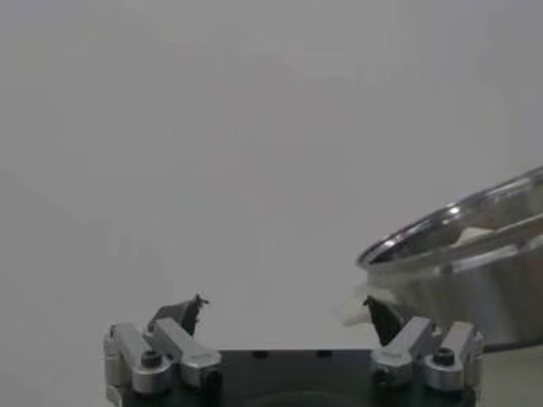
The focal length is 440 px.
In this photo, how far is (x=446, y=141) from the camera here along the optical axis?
0.772 m

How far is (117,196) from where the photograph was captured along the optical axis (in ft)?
2.207

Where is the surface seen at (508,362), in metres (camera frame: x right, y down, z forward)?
(0.146, 0.098, 0.274)

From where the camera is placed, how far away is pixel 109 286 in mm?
659

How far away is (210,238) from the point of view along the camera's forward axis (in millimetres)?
691

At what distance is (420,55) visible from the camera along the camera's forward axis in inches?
30.82

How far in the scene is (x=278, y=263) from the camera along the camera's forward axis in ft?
2.310

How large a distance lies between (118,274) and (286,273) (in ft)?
0.848

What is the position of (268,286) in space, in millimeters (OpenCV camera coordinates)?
(-6, 131, 698)

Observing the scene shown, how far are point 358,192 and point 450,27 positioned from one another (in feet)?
1.161

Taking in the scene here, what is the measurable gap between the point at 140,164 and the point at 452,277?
522 mm

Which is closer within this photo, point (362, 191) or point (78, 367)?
point (78, 367)

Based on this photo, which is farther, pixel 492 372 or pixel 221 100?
pixel 221 100

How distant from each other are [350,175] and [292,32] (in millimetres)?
260

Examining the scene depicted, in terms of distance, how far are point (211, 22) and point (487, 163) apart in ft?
1.739

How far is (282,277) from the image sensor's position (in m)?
0.703

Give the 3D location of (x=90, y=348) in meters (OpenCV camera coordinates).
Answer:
(-0.268, 0.215, 0.646)

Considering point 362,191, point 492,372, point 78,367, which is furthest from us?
point 362,191

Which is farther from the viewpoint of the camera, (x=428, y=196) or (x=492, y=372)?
(x=428, y=196)

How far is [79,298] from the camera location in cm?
65.0

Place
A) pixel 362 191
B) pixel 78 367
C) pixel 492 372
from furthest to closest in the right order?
1. pixel 362 191
2. pixel 78 367
3. pixel 492 372

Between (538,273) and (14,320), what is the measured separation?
66.2cm

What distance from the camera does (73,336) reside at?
2.111 ft
